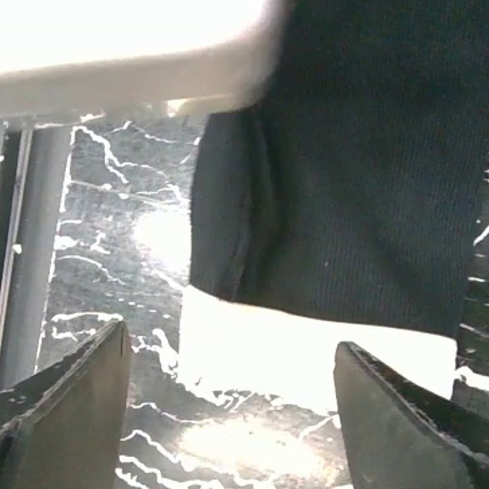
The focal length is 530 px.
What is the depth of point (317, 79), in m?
0.235
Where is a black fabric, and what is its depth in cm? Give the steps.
Pixel: (336, 188)
Edge pixels: (247, 108), (487, 150)
Apparent size = √((487 − 247)² + (150 − 108)²) = 244 px
Real size ≈ 10.6 cm
Distance = focal length × real size / apparent size = 530 × 10.6 / 244 = 23.0 cm
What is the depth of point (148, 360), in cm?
27.5
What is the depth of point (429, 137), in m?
0.222
